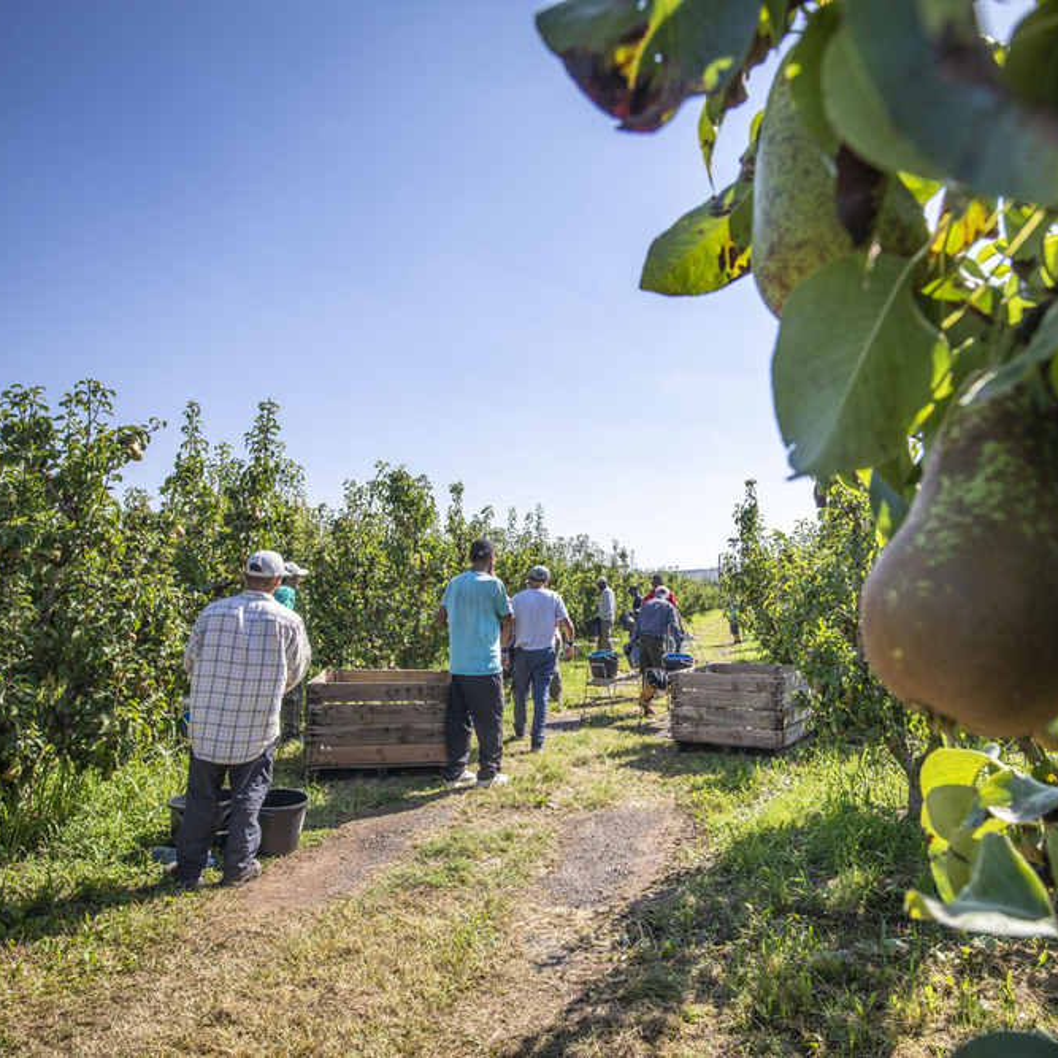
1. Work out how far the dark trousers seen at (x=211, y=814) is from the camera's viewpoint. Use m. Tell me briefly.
The dark trousers seen at (x=211, y=814) sits about 4.85 m away.
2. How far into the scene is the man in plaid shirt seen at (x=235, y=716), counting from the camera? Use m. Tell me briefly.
Approximately 4.87 m.
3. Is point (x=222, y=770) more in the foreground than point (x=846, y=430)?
no
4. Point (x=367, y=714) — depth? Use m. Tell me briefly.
Depth: 6.56 m.
